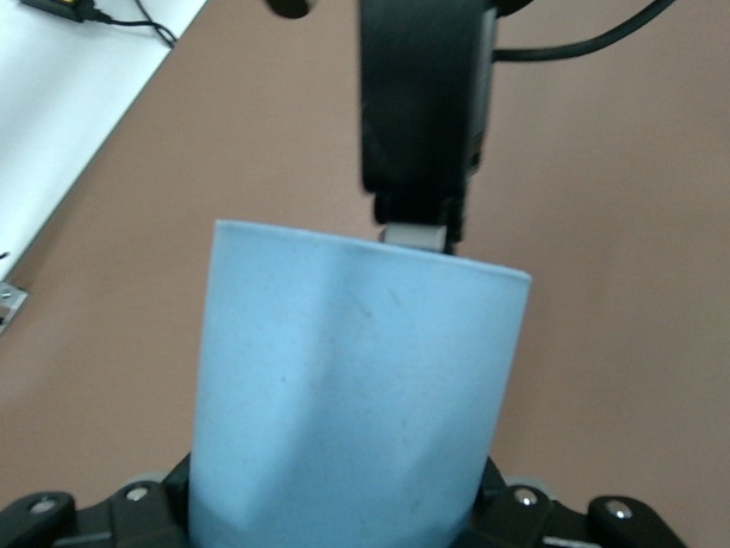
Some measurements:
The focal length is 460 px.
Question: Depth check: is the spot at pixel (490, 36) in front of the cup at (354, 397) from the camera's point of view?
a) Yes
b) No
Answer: b

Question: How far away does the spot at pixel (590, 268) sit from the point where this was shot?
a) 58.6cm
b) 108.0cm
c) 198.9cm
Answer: a

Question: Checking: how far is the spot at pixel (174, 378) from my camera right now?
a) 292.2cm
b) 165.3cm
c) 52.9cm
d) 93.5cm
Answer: c

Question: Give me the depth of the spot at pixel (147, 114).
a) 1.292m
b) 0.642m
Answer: b

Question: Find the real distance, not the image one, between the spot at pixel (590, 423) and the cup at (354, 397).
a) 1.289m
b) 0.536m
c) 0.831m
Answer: b

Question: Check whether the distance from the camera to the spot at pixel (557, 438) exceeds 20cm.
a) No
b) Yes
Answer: b

